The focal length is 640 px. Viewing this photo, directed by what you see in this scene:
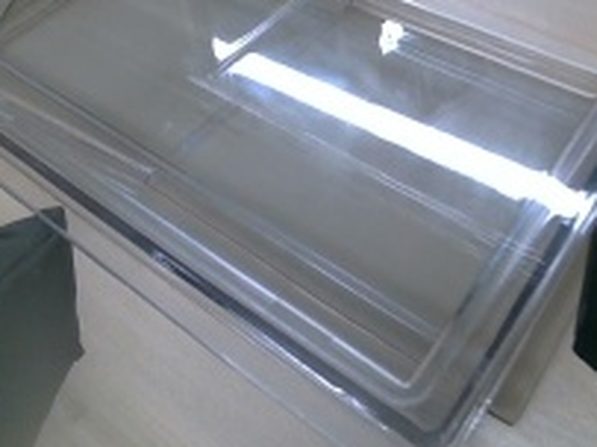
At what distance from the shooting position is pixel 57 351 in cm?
8.8

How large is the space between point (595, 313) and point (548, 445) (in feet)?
0.284

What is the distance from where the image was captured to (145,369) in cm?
18.3

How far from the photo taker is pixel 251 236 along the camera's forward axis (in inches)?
8.00

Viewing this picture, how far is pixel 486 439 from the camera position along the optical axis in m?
0.167

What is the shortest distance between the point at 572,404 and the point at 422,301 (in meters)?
0.046

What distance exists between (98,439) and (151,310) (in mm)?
40

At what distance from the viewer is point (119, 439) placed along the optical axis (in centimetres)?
17.1

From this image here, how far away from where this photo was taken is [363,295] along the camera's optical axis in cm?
18.9

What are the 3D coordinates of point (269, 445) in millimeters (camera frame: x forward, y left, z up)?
(169, 8, -58)

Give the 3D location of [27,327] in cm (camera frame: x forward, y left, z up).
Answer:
(7.9, 3.4, -1.3)

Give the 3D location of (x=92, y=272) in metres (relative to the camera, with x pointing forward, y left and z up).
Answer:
(0.204, 0.067, -0.016)

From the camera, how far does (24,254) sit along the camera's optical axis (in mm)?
80

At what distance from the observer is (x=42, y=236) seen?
8.5 cm

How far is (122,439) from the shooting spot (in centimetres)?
17.1
